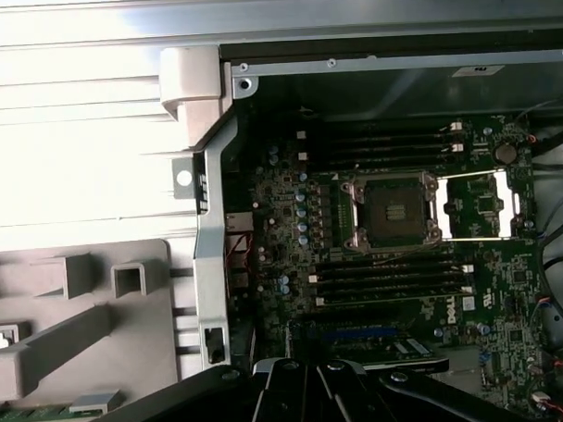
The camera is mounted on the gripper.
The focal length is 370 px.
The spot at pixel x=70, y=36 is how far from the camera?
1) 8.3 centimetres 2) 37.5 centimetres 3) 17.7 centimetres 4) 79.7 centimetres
2) 37.5 centimetres

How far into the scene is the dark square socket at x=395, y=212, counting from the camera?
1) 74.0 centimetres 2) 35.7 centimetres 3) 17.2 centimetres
2) 35.7 centimetres

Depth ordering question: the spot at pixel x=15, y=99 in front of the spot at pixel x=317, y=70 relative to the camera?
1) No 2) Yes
1) No

